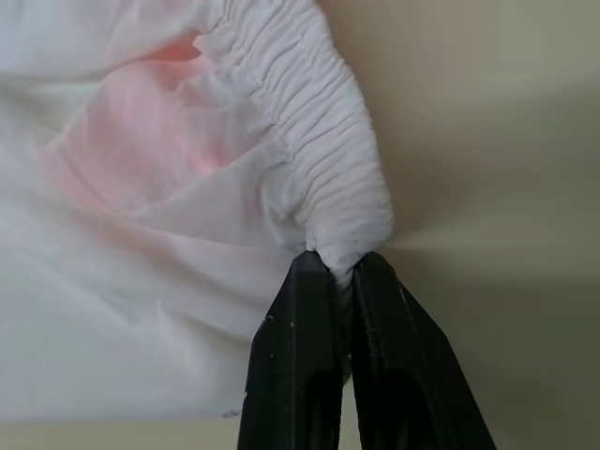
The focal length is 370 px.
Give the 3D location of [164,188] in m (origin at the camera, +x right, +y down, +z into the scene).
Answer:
(-0.033, -0.009, 0.094)

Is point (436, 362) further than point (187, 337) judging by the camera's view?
No

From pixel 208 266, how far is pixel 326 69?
0.06m

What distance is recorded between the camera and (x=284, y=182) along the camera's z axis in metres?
0.09

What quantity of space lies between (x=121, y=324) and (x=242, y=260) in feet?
0.14

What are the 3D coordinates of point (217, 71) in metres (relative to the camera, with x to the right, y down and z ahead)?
(-0.019, -0.038, 0.091)

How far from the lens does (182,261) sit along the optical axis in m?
0.10

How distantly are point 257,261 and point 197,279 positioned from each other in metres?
0.02

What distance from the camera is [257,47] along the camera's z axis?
0.279ft

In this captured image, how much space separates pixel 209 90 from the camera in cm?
9.2

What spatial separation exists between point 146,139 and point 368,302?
68 millimetres

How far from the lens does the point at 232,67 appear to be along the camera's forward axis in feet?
0.30

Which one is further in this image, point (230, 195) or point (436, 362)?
point (230, 195)

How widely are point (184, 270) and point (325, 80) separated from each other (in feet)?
0.19

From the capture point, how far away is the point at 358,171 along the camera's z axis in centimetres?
7.8

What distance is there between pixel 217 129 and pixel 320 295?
49 millimetres

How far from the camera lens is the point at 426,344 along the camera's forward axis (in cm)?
6.4

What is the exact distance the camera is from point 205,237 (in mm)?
94

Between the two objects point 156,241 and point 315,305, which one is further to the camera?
point 156,241

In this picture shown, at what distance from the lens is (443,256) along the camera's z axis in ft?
0.30

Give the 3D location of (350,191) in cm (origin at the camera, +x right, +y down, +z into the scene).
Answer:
(1.2, -0.7, 7.9)
